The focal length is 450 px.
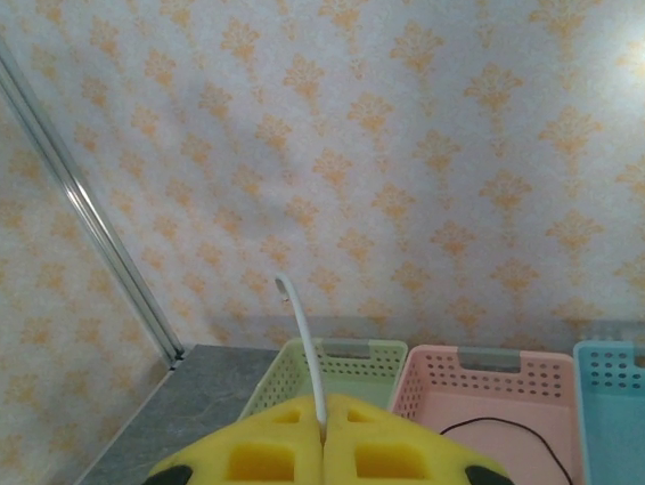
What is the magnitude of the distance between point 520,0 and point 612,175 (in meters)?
0.21

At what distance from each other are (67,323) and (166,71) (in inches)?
19.04

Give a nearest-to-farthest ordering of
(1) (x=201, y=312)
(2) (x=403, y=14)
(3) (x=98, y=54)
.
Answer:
(2) (x=403, y=14), (3) (x=98, y=54), (1) (x=201, y=312)

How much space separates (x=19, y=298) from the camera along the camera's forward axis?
72.9cm

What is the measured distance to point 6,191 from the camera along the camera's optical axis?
723mm

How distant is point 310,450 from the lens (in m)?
0.07

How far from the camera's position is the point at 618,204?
19.30 inches

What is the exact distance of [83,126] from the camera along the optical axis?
29.37 inches

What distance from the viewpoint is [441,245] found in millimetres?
606

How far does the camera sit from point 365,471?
0.07m

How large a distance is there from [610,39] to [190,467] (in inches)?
20.05

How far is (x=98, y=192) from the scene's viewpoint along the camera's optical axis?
0.82 m

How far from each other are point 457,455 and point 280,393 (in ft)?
2.21

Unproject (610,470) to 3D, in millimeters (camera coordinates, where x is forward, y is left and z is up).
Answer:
(486, -321, -254)

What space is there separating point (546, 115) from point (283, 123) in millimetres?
320

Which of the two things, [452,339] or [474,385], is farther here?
[452,339]

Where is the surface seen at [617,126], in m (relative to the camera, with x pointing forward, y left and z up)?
(0.451, -0.302, 0.119)

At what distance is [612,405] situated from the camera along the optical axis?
0.55 m

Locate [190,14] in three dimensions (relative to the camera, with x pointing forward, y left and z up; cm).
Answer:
(56.8, 16.7, 29.0)

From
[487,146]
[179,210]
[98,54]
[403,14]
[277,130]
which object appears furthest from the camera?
[179,210]

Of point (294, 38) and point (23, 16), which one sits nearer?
point (294, 38)

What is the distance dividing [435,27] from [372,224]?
0.859 ft

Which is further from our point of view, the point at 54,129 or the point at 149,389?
the point at 149,389
